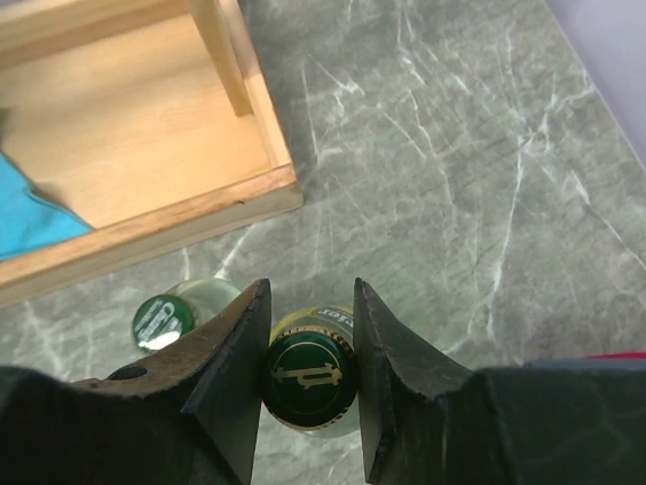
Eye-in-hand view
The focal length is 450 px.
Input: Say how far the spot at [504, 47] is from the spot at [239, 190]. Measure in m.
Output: Close to 0.283 meters.
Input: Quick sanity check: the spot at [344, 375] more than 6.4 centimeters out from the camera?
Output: Yep.
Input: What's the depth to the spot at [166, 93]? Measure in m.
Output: Depth: 0.404 meters.
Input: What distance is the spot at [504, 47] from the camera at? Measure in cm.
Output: 41.1 centimeters.
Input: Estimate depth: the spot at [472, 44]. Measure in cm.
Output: Roughly 41.3 centimeters from the viewpoint.
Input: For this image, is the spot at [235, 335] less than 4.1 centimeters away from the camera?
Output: Nope.
